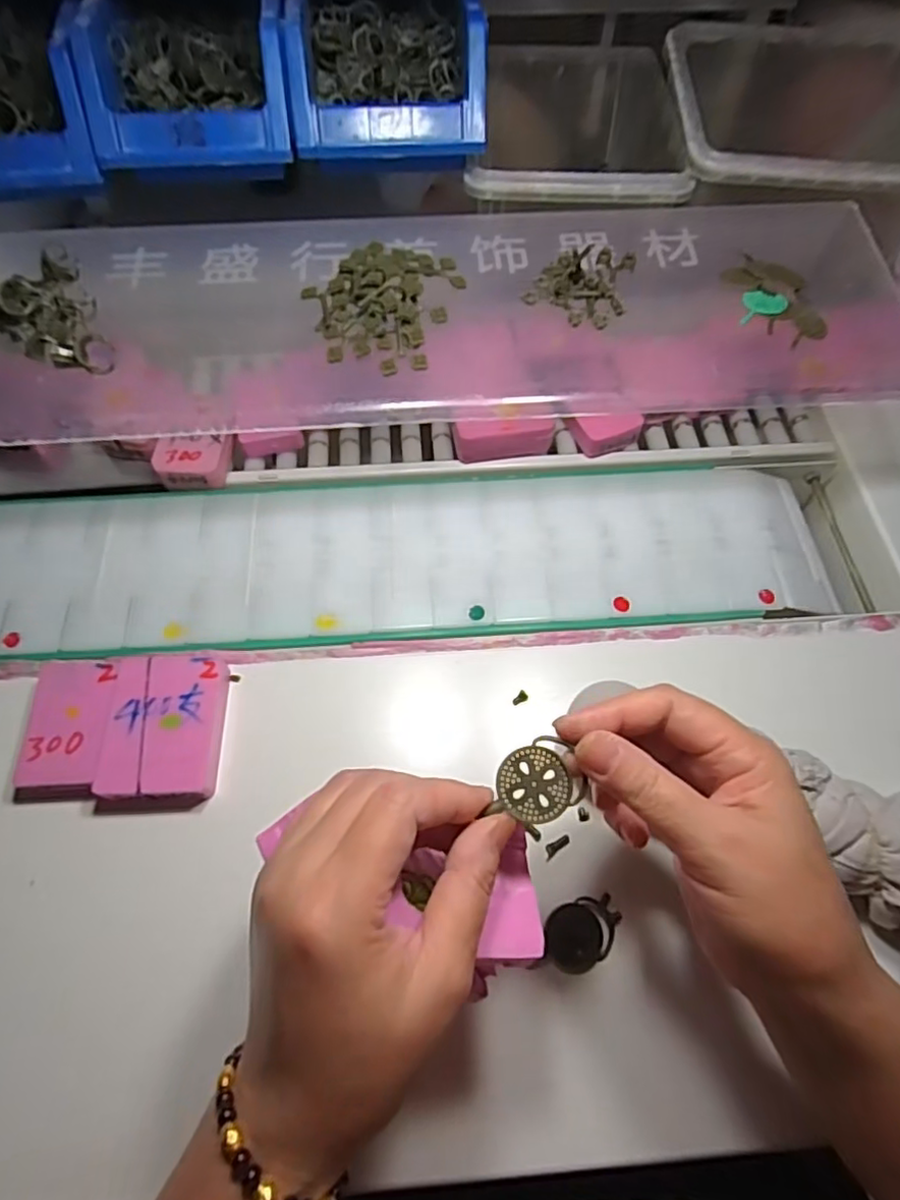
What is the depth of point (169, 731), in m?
0.346
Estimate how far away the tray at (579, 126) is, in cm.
50.4
